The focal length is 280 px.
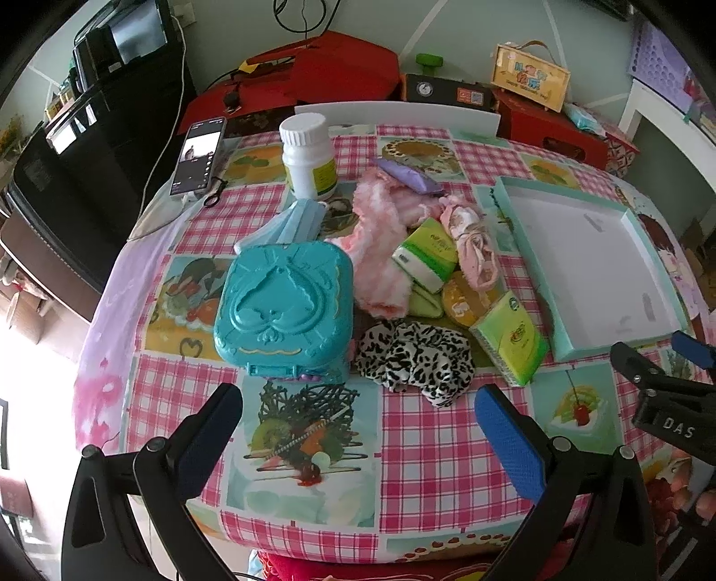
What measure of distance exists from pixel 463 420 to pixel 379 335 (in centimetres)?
9.3

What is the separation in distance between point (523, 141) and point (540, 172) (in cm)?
18.1

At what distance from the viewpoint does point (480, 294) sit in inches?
8.54

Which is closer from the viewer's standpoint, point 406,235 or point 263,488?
point 263,488

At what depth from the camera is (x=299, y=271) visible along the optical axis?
0.508 ft

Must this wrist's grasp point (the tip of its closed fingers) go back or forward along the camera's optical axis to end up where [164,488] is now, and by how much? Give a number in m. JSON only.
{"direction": "back", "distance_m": 0.086}

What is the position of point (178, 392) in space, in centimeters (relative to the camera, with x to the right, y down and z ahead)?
(-16.1, 7.7, 20.3)

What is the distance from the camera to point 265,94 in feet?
1.405

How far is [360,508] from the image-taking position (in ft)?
0.510

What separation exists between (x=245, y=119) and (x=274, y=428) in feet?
2.261

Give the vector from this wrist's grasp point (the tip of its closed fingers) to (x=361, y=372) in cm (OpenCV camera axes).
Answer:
(0.4, 1.4, 6.8)

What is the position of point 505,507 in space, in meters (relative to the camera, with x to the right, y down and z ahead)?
(0.111, 0.150, 0.143)

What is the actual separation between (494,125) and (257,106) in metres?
0.484

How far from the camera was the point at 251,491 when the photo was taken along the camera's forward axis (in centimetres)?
16.2

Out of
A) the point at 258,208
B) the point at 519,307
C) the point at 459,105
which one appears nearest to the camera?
the point at 519,307

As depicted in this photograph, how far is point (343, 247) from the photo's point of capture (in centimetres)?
22.4

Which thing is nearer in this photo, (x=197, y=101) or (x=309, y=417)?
(x=309, y=417)

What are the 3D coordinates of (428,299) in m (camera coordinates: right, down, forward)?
(0.060, -0.006, 0.225)

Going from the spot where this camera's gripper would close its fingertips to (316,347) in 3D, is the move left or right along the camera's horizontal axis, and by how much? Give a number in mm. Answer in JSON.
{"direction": "left", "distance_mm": 20}

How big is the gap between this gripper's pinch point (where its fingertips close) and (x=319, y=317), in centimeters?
3.6

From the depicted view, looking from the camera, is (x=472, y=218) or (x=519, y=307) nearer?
(x=519, y=307)

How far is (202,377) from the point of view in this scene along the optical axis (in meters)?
0.211

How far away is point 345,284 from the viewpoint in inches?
6.05

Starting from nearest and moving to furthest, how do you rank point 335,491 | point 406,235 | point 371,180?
point 335,491 → point 406,235 → point 371,180

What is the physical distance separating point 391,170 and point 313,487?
32.4cm

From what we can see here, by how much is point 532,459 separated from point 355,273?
0.596 ft

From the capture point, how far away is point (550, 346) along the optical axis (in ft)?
0.674
